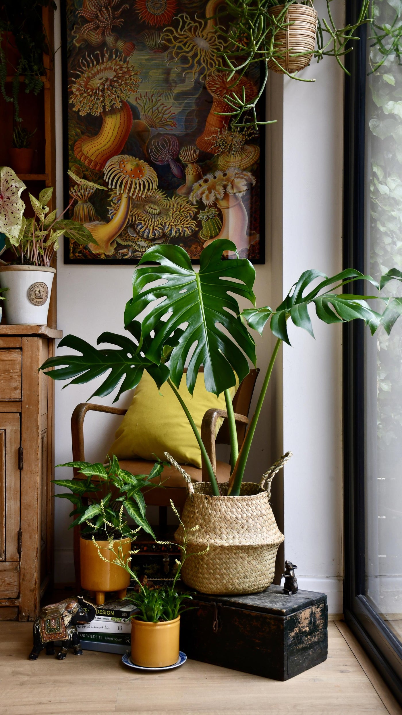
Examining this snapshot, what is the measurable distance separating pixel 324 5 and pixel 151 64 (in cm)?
80

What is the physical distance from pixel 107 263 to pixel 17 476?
1013 millimetres

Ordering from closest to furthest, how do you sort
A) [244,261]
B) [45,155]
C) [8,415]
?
[244,261] < [8,415] < [45,155]

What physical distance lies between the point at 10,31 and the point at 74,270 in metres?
1.06

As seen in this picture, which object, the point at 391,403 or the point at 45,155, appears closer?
the point at 391,403

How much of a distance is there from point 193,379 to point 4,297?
108cm

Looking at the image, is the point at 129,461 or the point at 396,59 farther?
the point at 129,461

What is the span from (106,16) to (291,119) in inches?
40.9

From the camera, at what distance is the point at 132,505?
1.83m

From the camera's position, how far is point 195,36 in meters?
2.58

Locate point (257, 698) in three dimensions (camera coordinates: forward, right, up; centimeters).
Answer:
(154, 15, -89)

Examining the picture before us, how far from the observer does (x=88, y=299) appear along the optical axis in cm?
263

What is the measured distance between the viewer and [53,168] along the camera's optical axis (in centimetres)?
254

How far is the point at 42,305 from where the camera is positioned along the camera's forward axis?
7.41ft

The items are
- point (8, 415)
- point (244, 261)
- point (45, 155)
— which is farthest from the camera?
point (45, 155)

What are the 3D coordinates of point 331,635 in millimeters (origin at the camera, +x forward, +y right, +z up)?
(1964, 436, -930)

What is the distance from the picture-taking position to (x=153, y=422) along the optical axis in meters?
2.24

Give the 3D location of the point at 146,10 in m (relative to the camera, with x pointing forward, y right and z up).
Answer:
(2.58, -0.24, 1.53)

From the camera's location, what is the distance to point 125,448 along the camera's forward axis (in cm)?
225

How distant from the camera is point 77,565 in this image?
219cm

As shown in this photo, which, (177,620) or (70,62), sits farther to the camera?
(70,62)

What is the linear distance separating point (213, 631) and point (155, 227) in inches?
65.4

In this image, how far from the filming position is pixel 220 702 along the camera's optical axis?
152 cm
